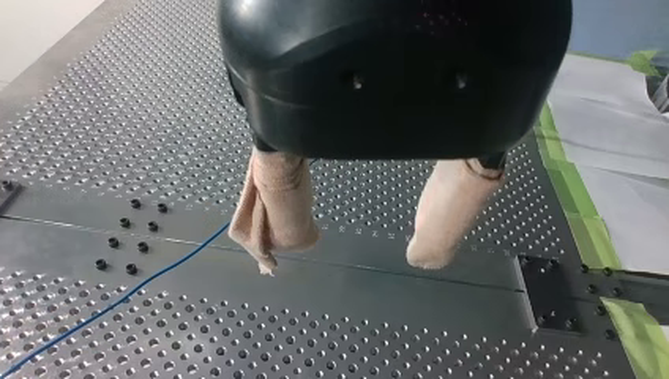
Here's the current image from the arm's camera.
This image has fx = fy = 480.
Is the surface at 646,114 less than 20 inches out from the lens?

No

Is the surface at 368,225 less than 9.8 inches out from the lens?

No

Is the surface at 635,251 less than 10 inches out from the lens?

No

Is the surface at 149,114 less than 20 inches out from the lens?

No

